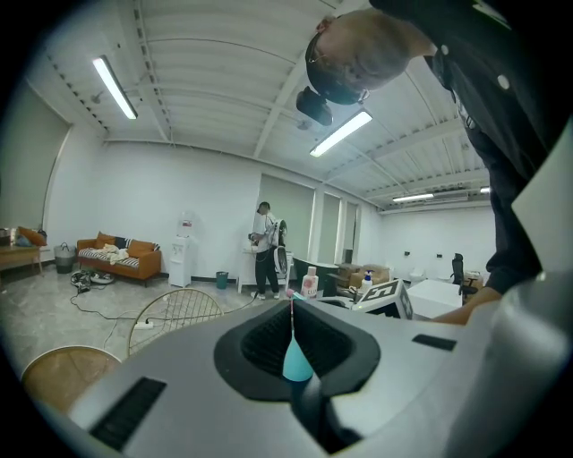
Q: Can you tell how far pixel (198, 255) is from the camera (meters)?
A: 2.28
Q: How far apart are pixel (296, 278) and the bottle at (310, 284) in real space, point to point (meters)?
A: 2.59
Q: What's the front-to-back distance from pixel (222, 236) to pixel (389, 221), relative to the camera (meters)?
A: 1.81
